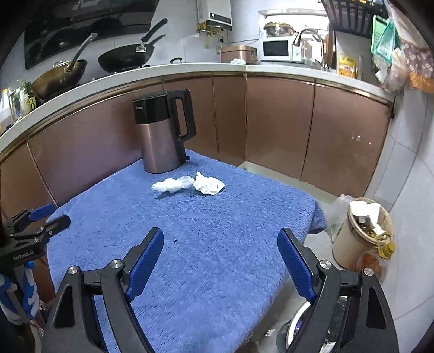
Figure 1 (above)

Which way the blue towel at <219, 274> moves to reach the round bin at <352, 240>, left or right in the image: right.
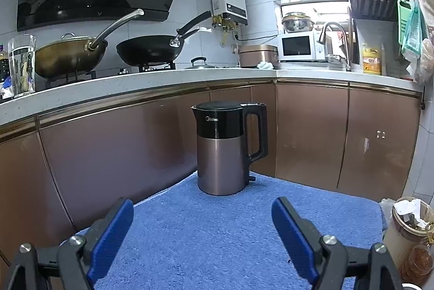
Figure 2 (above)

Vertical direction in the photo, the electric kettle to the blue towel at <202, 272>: down.
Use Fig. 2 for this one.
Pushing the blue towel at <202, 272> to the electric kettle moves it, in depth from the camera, farther
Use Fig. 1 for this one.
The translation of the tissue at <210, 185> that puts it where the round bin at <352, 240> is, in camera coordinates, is 0.57m right, 0.23m down and 0.11m forward.
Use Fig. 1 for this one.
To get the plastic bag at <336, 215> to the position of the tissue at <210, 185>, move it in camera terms 0.63m left, 0.16m up and 0.30m back.
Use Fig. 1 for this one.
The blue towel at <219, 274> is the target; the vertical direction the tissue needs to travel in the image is down.
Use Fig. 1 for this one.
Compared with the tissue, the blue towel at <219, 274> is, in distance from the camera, closer.
